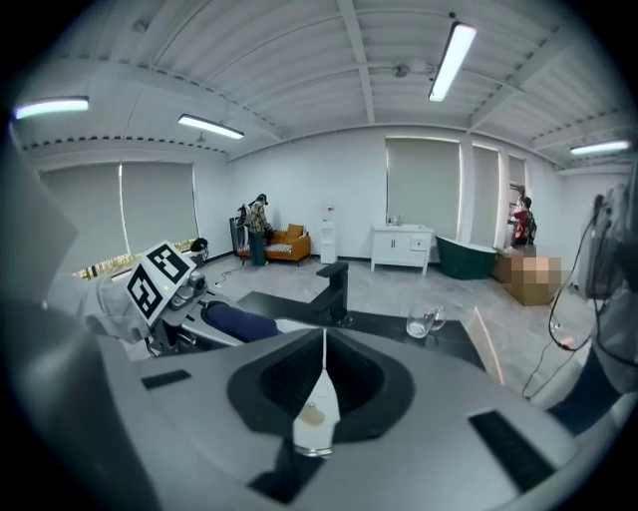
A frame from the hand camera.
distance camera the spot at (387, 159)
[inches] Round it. Looks like 96in.
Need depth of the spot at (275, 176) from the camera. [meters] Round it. Roughly 3.14m.
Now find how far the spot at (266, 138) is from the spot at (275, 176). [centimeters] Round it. roughly 95cm
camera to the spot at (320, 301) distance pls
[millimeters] About 331mm.
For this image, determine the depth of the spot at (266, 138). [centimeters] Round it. 282cm from the camera.
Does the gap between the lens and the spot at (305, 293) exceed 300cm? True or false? False
